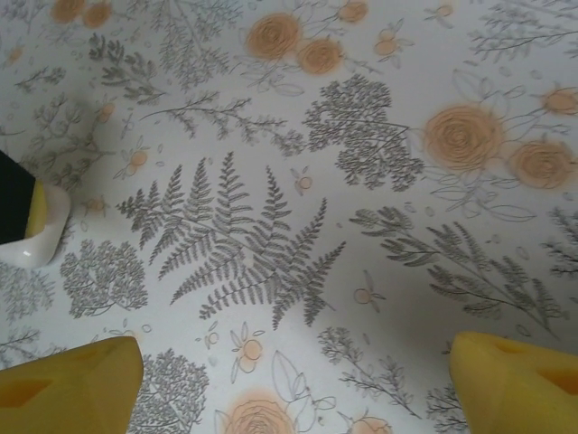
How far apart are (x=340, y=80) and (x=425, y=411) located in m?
0.192

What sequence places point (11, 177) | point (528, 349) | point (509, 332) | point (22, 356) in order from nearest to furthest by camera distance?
point (528, 349)
point (509, 332)
point (11, 177)
point (22, 356)

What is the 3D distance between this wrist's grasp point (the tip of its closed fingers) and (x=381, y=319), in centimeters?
10.0

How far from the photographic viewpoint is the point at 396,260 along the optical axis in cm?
18.7

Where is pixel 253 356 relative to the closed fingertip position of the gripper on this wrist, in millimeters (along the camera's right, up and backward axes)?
(-22, -41, -99)

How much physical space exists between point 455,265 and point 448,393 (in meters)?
0.061

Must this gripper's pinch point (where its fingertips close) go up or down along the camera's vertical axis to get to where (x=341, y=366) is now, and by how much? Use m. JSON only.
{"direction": "down", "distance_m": 0.041}

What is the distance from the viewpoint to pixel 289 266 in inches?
7.93

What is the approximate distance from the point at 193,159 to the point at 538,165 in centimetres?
20.4

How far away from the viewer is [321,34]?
240 millimetres

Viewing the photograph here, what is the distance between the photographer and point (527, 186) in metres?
0.180

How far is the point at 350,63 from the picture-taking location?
0.747 ft

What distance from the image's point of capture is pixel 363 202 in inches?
7.88

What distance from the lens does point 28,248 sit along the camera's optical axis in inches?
9.02

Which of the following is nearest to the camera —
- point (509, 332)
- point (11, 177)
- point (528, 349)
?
point (528, 349)

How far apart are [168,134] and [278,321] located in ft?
0.499

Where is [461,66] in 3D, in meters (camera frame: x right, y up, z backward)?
(0.101, 0.089, -0.208)

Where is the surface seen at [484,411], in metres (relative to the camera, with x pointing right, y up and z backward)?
(0.044, -0.044, -0.080)

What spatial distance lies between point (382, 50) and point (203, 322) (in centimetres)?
20.1

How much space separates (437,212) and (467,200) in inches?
0.65

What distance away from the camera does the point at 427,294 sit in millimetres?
179

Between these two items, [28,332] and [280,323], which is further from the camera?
[28,332]

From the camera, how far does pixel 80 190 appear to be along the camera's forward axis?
0.257 meters

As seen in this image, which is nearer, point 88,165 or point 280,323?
point 280,323

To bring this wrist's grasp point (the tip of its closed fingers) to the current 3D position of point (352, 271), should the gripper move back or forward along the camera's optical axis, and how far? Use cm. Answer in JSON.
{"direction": "forward", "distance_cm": 9.8}

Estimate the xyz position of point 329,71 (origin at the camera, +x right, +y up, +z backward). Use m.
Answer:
(0.025, 0.095, -0.230)

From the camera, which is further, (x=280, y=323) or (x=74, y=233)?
(x=74, y=233)
